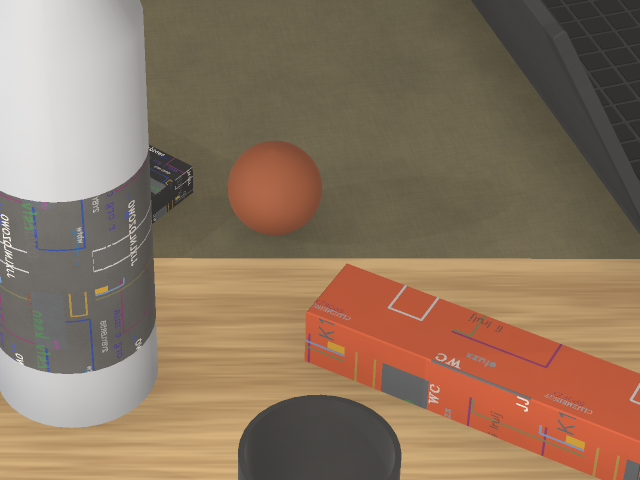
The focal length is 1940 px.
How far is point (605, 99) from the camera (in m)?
1.246
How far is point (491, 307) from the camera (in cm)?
111.2
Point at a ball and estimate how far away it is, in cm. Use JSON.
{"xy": [274, 187], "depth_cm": 111.8}
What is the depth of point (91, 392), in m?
1.017
